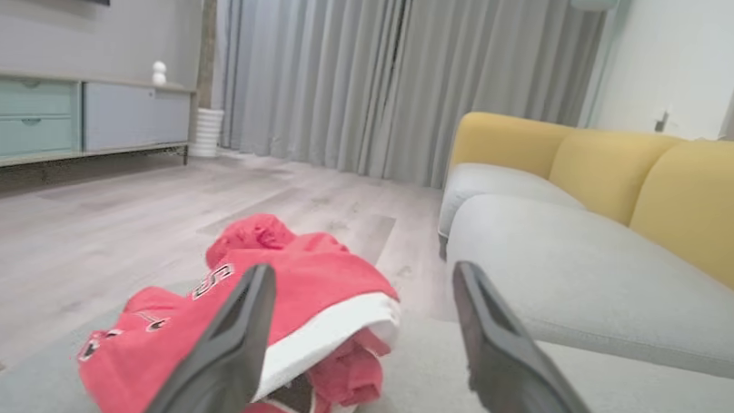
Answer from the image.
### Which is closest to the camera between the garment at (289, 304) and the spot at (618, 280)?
The garment at (289, 304).

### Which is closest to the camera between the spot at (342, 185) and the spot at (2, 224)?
The spot at (2, 224).

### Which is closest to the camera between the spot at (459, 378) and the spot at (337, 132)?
The spot at (459, 378).

